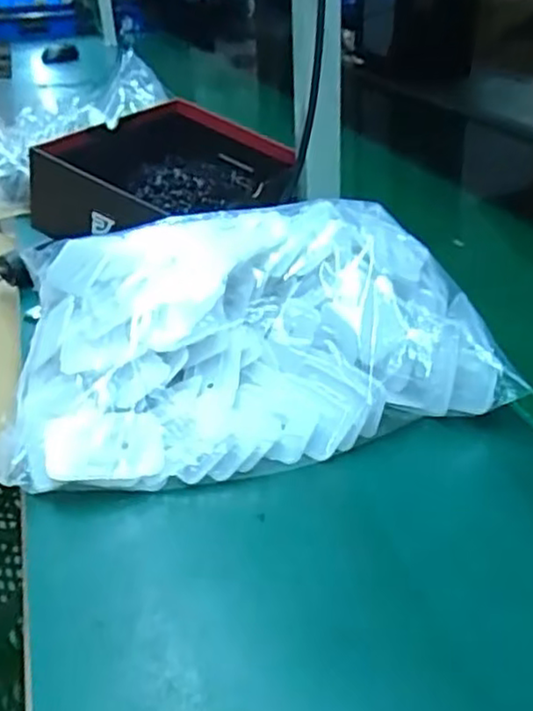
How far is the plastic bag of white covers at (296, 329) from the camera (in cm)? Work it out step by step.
Opposite edges: (0, 459), (526, 382)
Physical span ≈ 41.6 cm
Span in the image = sqrt((526 - 0)^2 + (459 - 382)^2) = 532 px
Focal length ≈ 700 px
Distance from the camera = focal length * physical span / span in the image = 700 * 41.6 / 532 = 54.7 cm
